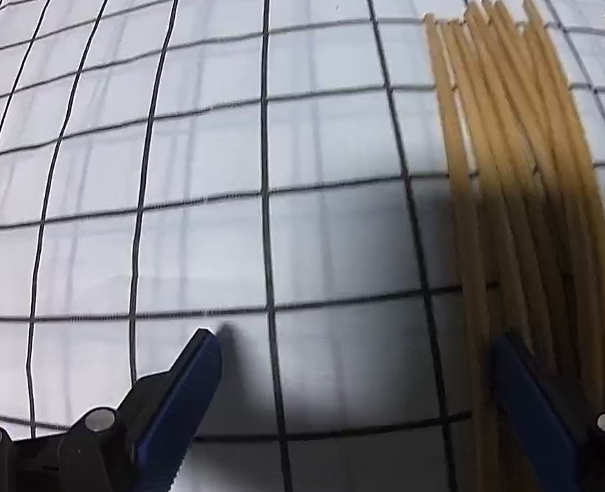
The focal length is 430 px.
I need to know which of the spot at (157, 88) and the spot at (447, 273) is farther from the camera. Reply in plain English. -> Comparing how far the spot at (157, 88) and the spot at (447, 273) are from the camera, the farther is the spot at (157, 88).
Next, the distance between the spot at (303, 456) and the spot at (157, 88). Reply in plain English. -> Between the spot at (303, 456) and the spot at (157, 88), the distance is 15.1 centimetres.
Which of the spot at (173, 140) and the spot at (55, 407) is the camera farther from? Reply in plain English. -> Checking the spot at (173, 140) against the spot at (55, 407), the farther from the camera turns out to be the spot at (173, 140).
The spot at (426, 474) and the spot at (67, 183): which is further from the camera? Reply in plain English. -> As for the spot at (426, 474) and the spot at (67, 183), the farther away is the spot at (67, 183).
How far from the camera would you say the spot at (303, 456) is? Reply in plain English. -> The spot at (303, 456) has a depth from the camera of 11.4 centimetres.
